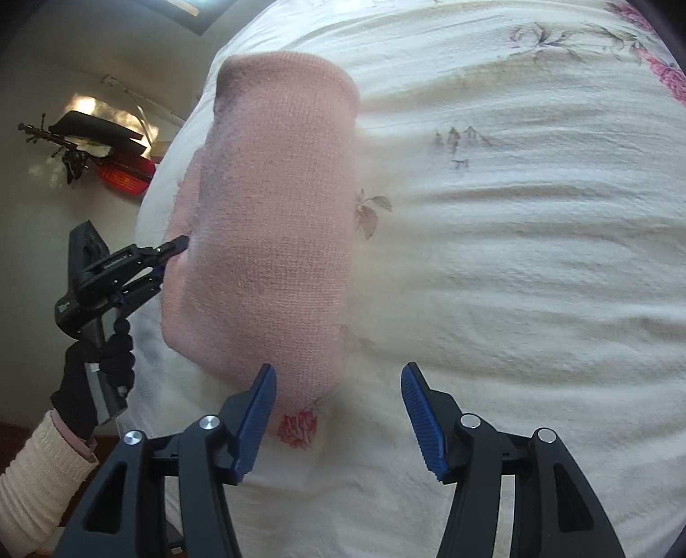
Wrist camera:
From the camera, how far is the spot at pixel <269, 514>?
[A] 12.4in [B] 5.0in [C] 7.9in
C
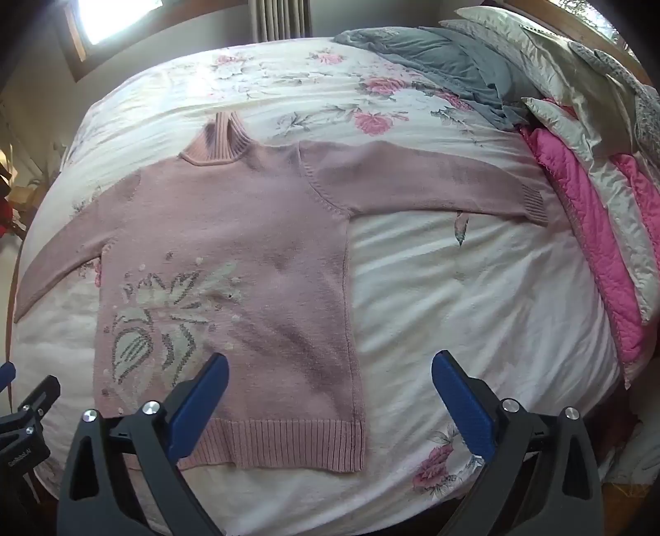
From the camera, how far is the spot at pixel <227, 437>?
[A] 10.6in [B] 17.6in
A
